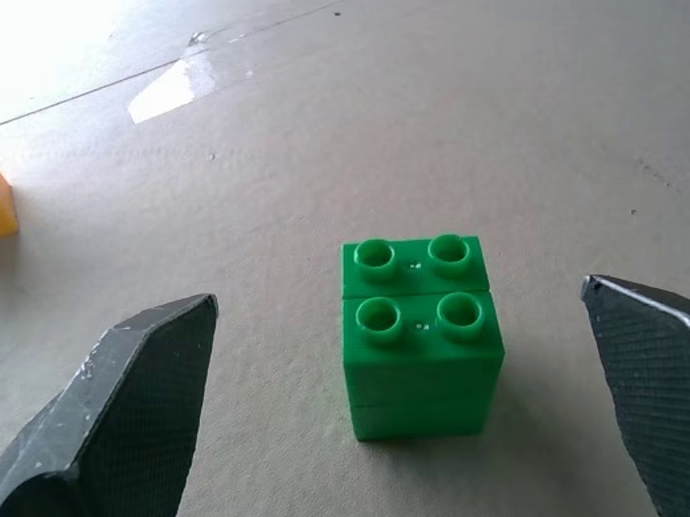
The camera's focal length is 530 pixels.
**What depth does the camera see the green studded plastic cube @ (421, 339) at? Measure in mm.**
105 mm.

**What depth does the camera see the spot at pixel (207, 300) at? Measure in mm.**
96 mm.

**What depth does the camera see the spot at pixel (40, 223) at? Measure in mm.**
205 mm.

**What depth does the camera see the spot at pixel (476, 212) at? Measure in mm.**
177 mm.

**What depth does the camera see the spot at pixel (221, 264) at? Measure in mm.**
178 mm.

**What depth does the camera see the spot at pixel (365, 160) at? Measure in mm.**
203 mm.

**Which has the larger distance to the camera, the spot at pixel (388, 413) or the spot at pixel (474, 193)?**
The spot at pixel (474, 193).

